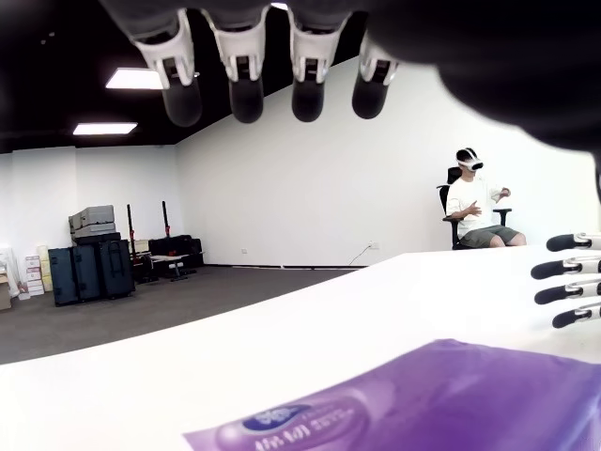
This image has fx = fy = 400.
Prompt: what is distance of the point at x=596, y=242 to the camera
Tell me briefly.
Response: Roughly 22.4 centimetres from the viewpoint.

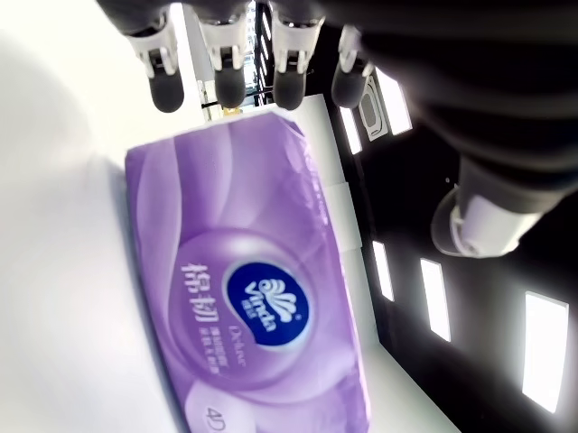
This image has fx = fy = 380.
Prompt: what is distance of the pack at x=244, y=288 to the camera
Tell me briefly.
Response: Roughly 11.5 centimetres from the viewpoint.

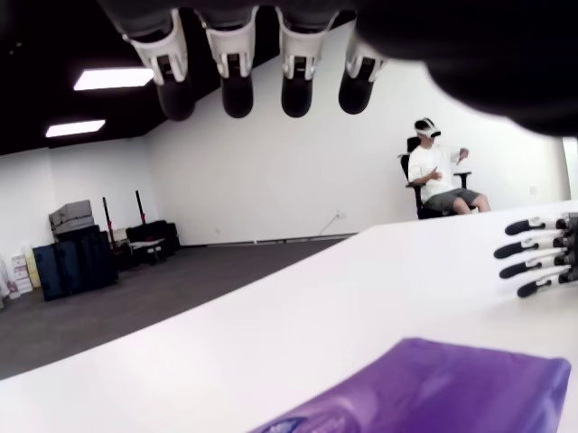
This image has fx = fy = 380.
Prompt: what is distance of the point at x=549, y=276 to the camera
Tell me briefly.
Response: Roughly 28.0 centimetres from the viewpoint.

